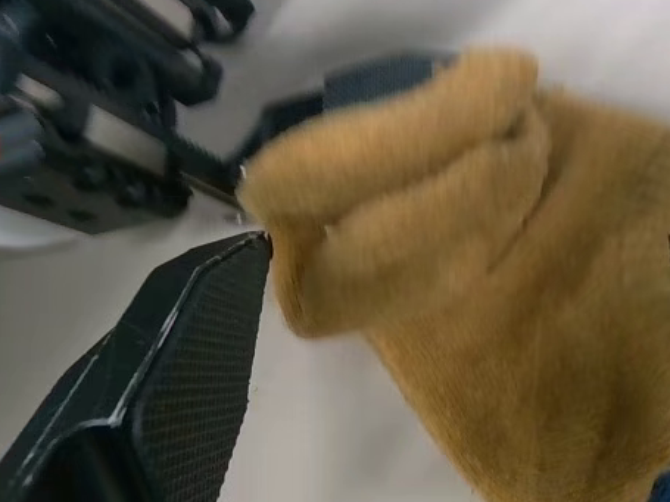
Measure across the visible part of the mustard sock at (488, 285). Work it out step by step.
Real size: about 8.9 cm
Opposite edges: (399, 388), (638, 114)
Apparent size = sqrt((638 - 399)^2 + (388 - 114)^2) = 364 px
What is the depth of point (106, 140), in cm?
12.2
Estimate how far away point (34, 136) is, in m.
0.11
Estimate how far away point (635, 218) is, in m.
0.14
